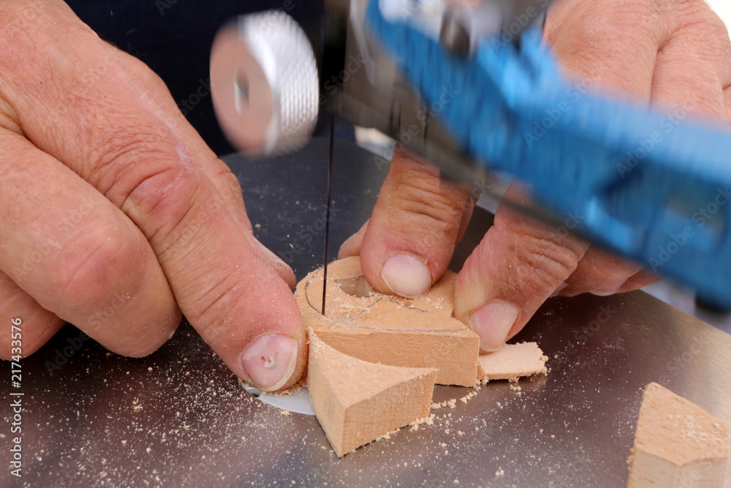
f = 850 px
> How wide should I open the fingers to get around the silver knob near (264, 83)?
Roughly 2.9 centimetres.
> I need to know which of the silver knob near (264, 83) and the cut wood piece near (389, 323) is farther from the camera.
The cut wood piece.
